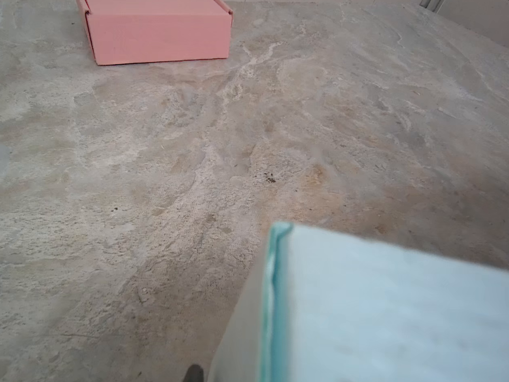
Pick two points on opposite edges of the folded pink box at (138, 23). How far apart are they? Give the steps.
Real size ~ 14.9 cm
Opposite edges: (85, 21), (231, 28)
Size in the image = sqrt((231 - 85)**2 + (28 - 21)**2) = 146 px
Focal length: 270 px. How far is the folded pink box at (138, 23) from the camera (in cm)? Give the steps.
Depth = focal length * real size / size in the image = 270 * 14.9 / 146 = 27.6 cm
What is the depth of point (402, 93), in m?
0.328
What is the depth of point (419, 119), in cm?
29.5
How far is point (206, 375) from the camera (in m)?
0.125
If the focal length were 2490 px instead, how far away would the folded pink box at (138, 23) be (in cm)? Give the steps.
Depth = focal length * real size / size in the image = 2490 * 14.9 / 146 = 254.1 cm
